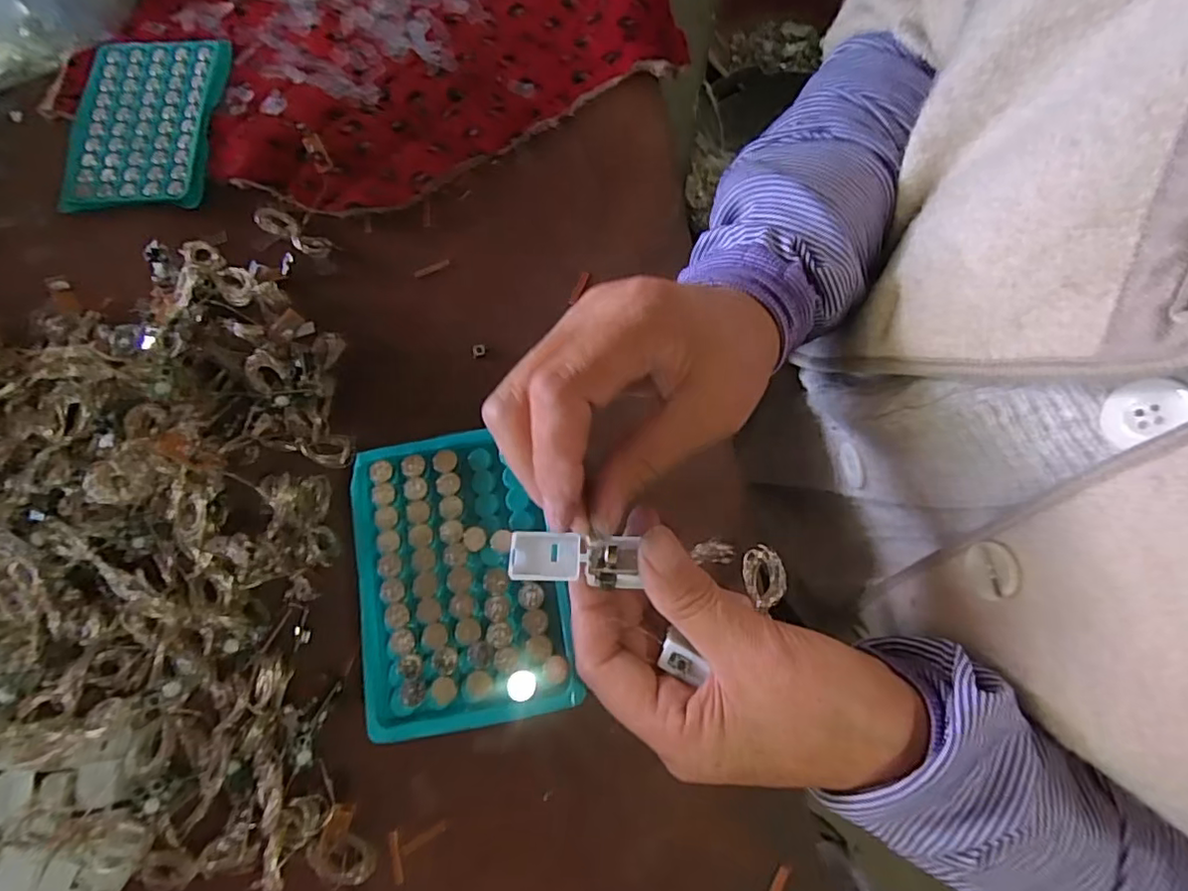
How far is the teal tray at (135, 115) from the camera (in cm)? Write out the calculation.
Edges: (59, 209), (230, 43)
Real span ≈ 15.6 cm
Span in pixels = √((230 - 59)² + (209 - 43)²) = 238 px
Focal length ≈ 600 px
Depth = focal length × real span / span in pixels = 600 × 15.6 / 238 = 39.3 cm
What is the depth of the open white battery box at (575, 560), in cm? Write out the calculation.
Edges: (508, 556), (638, 563)
Real span ≈ 5.1 cm
Span in pixels = √((638 - 508)² + (563 - 556)²) = 130 px
Depth = focal length × real span / span in pixels = 600 × 5.1 / 130 = 23.5 cm
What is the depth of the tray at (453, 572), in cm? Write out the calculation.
Edges: (427, 438), (482, 727)
Real span ≈ 13.7 cm
Span in pixels = √((482 - 427)² + (727 - 438)²) = 294 px
Depth = focal length × real span / span in pixels = 600 × 13.7 / 294 = 28.0 cm
